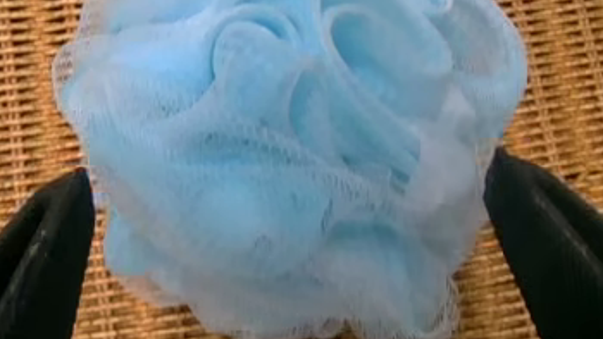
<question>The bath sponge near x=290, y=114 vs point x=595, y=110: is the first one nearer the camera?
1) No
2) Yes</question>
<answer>2) Yes</answer>
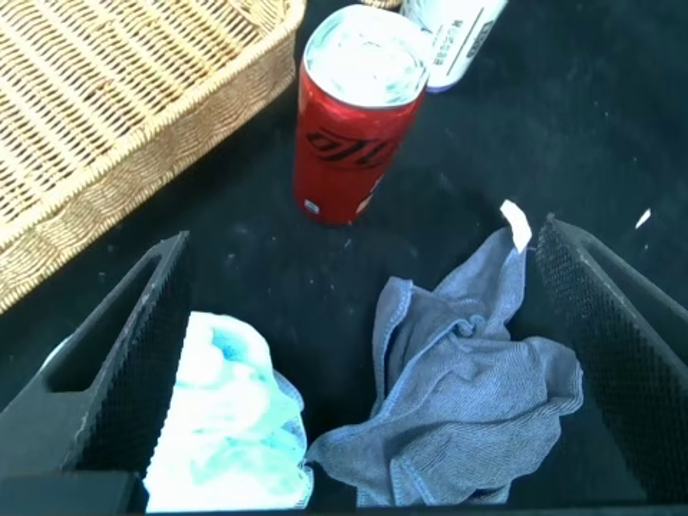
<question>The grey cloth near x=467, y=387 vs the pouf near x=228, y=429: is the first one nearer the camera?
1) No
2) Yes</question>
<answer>1) No</answer>
